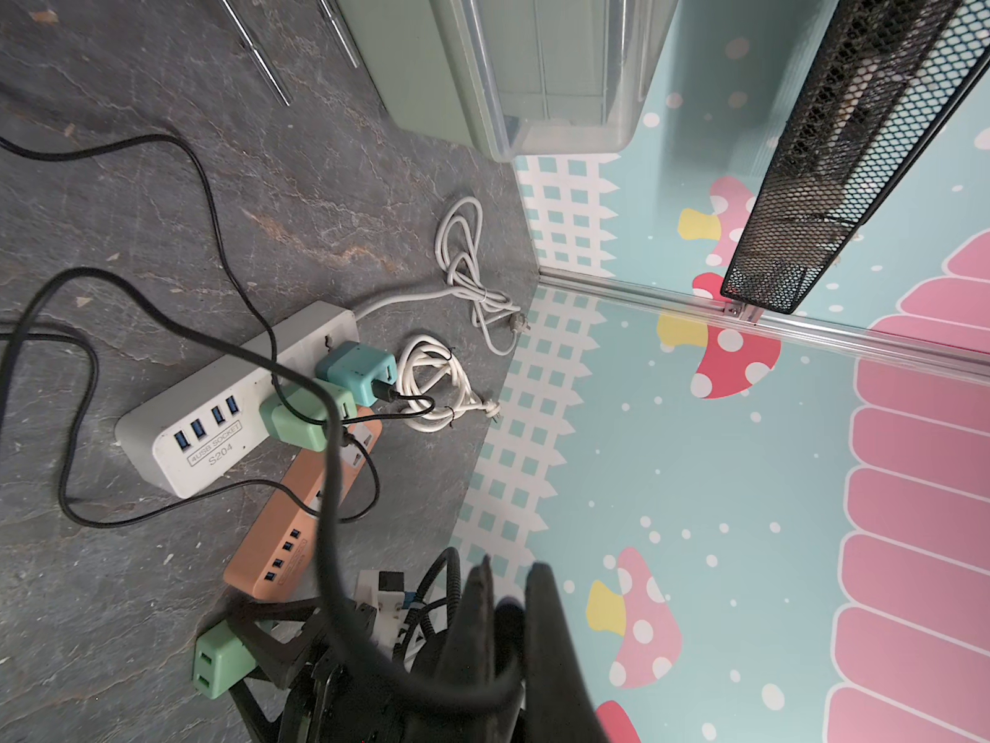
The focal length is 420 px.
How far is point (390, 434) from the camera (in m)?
0.490
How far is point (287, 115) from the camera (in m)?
0.279
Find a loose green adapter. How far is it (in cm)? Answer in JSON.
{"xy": [221, 656], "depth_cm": 29.6}
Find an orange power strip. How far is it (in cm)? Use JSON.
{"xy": [301, 514], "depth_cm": 33.3}
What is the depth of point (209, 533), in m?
0.294
